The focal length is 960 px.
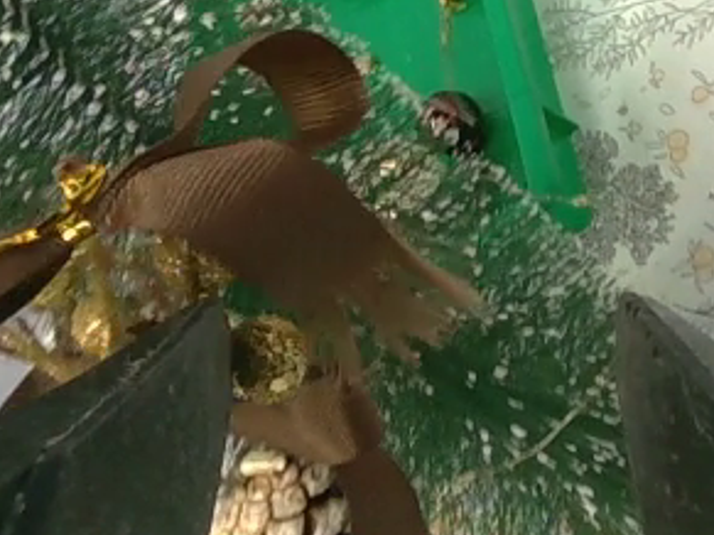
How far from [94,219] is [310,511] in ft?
0.241

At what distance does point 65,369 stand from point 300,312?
0.058 m

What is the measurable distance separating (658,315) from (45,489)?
8.2cm

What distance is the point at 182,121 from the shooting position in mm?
179

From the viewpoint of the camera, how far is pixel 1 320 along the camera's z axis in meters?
0.193

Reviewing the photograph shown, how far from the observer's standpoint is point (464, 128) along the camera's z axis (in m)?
0.509

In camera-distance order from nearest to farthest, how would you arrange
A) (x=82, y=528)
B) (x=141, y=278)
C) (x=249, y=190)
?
(x=82, y=528) < (x=249, y=190) < (x=141, y=278)

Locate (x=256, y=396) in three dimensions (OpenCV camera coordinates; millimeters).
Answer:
(-18, 24, 184)

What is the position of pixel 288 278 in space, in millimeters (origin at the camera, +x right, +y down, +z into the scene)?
(-12, 2, 168)

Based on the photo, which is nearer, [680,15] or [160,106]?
[160,106]

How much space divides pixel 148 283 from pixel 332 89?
5.2 cm

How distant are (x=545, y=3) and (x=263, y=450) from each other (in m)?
0.393

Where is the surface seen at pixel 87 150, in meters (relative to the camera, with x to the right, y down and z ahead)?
(-0.053, -0.023, 0.193)

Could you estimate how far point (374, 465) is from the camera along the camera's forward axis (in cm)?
19.9

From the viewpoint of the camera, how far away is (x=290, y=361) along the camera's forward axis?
18.2 cm

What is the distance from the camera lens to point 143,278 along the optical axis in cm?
18.5

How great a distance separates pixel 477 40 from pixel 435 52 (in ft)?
0.105

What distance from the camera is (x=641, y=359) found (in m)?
0.133

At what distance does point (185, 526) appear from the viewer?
125 millimetres

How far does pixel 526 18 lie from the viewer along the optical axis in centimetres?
50.7

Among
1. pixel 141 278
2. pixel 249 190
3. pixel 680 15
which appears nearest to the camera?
pixel 249 190

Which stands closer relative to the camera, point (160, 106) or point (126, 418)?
point (126, 418)

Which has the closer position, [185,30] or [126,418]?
[126,418]
